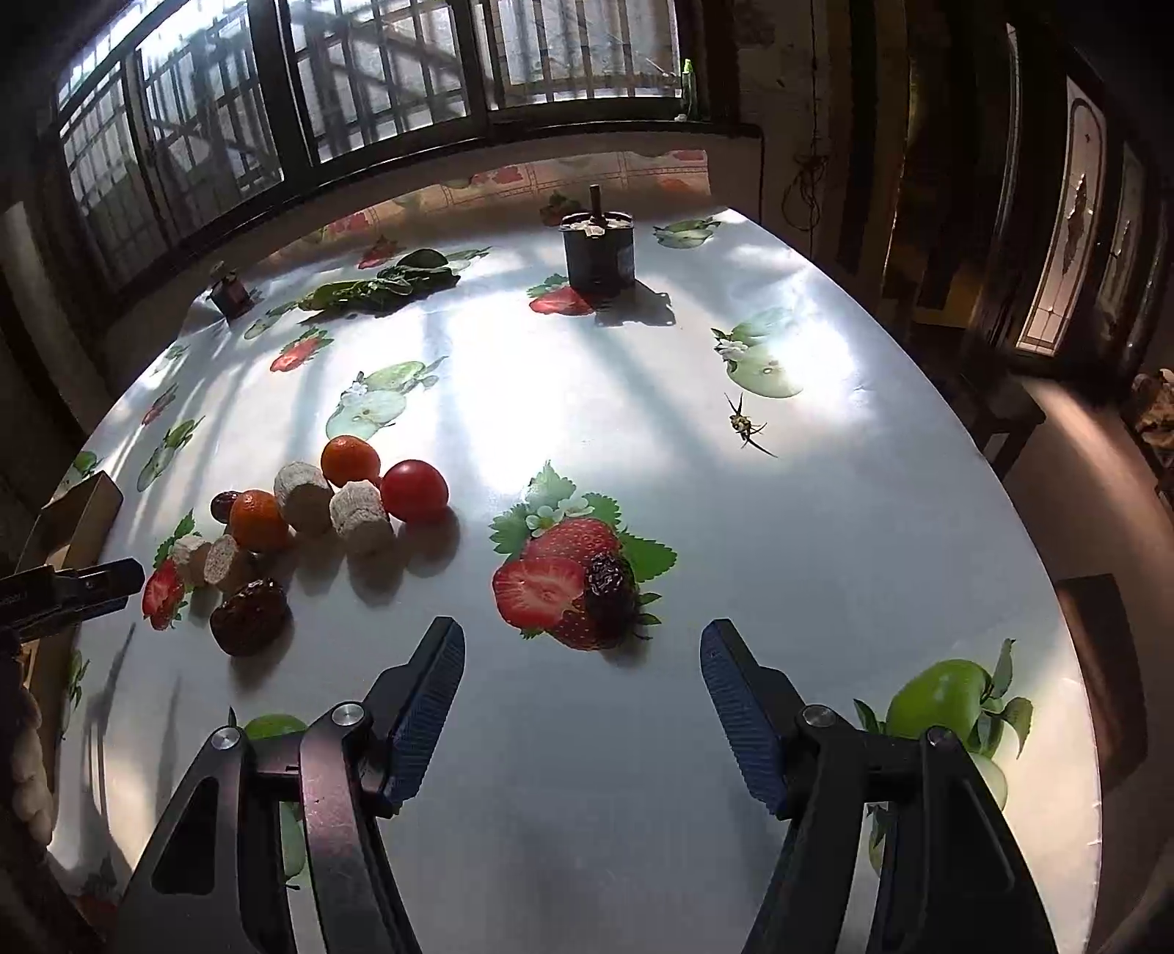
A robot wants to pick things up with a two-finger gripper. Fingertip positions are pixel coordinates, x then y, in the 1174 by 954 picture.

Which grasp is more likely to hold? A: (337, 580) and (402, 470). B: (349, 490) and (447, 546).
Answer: A

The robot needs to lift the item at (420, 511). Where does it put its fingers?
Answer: [[326, 575], [462, 461]]

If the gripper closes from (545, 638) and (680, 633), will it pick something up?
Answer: No

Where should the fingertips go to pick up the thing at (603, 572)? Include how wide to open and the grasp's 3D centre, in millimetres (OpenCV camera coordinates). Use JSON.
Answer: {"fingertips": [[557, 596], [662, 594]], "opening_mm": 40, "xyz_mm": [11, 34, 170]}

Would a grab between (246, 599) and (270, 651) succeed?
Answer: Yes

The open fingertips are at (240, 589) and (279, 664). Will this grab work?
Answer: No

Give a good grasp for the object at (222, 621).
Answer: [[216, 653], [301, 585]]

